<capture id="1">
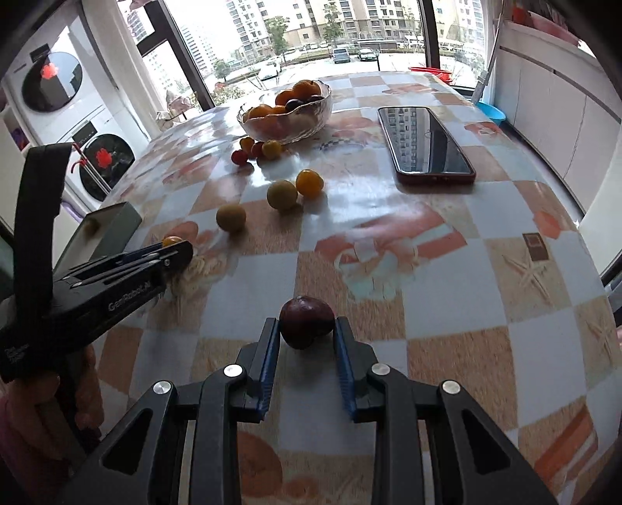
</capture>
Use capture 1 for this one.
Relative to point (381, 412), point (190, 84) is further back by 121 cm.
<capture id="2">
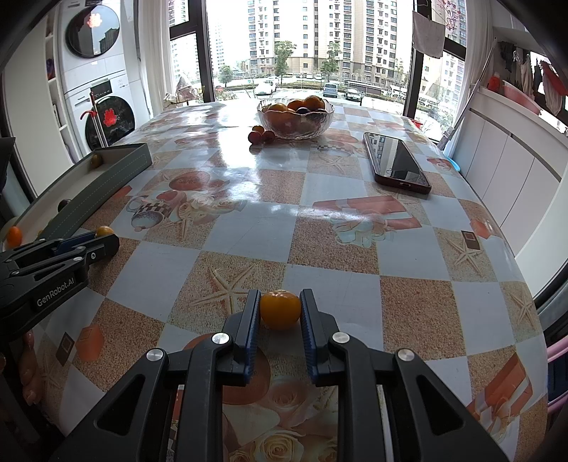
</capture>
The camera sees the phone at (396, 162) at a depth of 24 cm.
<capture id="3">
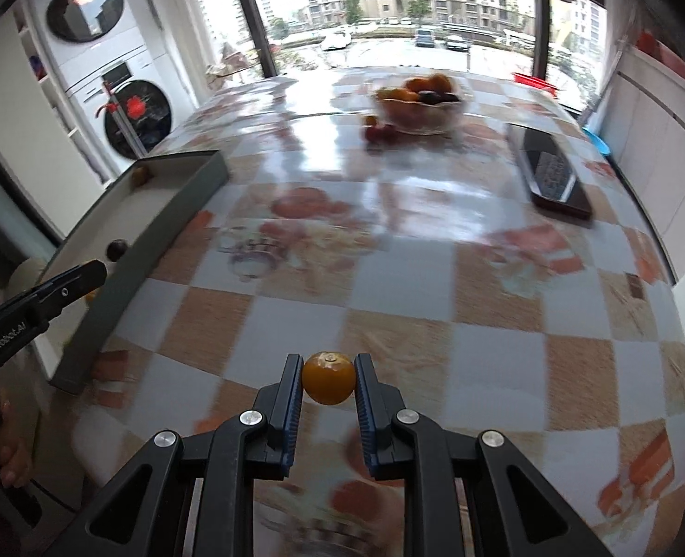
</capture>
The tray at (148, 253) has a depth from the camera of 22 cm.
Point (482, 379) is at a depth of 14 cm.
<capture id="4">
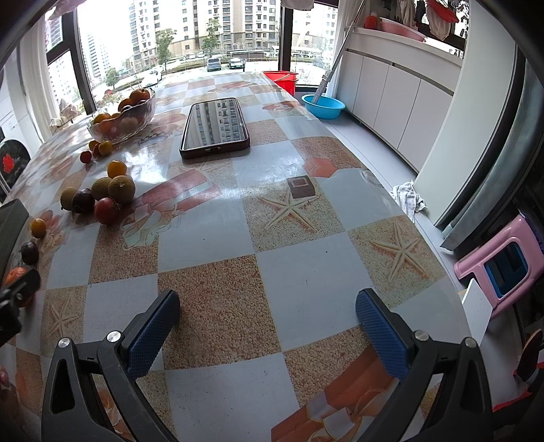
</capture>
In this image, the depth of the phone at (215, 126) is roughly 22 cm.
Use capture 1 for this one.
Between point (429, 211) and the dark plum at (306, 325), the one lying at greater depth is point (429, 211).
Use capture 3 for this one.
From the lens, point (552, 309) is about 15 cm away.
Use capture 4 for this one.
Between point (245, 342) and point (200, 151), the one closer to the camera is point (245, 342).
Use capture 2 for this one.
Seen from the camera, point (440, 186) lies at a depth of 22 cm.
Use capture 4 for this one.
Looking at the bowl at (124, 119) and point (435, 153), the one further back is point (435, 153).
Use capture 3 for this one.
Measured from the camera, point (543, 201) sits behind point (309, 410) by 6 cm.
